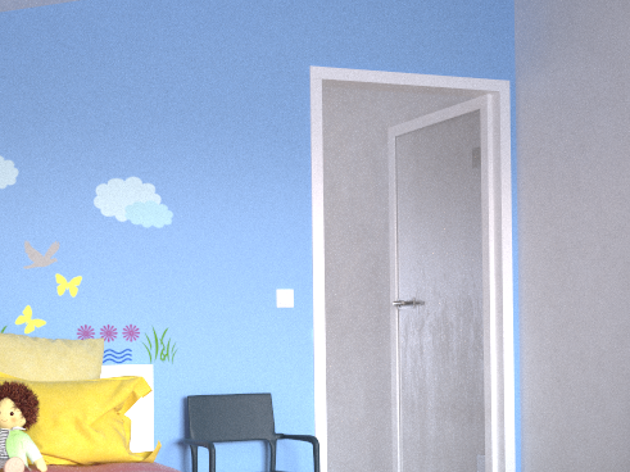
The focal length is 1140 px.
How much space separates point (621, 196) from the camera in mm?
4842

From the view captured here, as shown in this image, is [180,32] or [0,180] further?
[180,32]

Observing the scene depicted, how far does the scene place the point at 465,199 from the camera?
5.76 meters

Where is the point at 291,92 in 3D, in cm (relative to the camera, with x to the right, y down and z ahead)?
(-11, -63, 514)

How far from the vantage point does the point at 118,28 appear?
485cm

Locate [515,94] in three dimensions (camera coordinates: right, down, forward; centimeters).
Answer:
(95, -67, 560)

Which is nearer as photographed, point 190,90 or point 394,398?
point 190,90

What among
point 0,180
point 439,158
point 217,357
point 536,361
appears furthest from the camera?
point 439,158

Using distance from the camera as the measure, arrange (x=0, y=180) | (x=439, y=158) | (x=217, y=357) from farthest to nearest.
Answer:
1. (x=439, y=158)
2. (x=217, y=357)
3. (x=0, y=180)

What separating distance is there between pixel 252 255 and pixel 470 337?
4.31ft

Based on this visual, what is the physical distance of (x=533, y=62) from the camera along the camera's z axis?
18.0 ft

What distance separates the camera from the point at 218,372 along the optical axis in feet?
16.0

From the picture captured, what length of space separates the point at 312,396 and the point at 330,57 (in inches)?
60.4

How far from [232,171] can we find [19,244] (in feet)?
3.24

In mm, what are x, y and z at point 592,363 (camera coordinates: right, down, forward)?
(1197, 556, 4973)

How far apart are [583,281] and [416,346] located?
1.29 m

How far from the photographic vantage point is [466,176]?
227 inches

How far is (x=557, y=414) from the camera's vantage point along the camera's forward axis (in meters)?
5.19

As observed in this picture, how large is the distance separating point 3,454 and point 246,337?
148cm

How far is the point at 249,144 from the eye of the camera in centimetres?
504

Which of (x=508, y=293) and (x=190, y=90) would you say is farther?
(x=508, y=293)

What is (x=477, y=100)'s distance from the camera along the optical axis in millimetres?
5674

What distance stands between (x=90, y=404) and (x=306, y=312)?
4.46 feet
